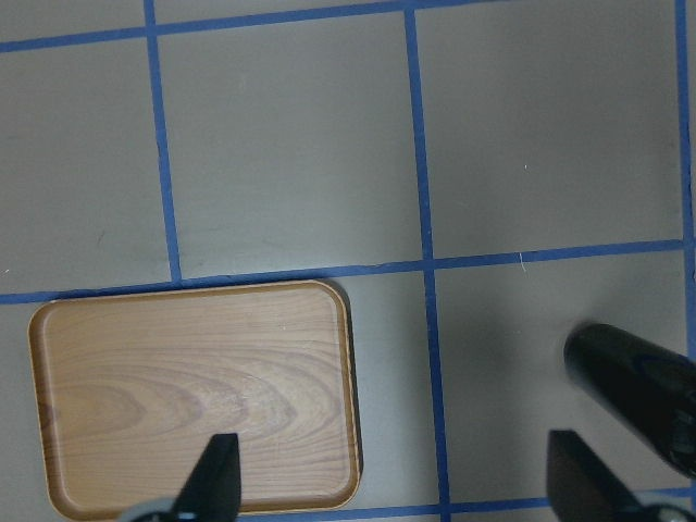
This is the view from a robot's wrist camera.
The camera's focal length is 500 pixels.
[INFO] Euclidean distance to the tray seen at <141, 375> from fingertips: 40.3 cm
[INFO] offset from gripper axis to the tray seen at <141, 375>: 21.8 cm left / 8.9 cm down
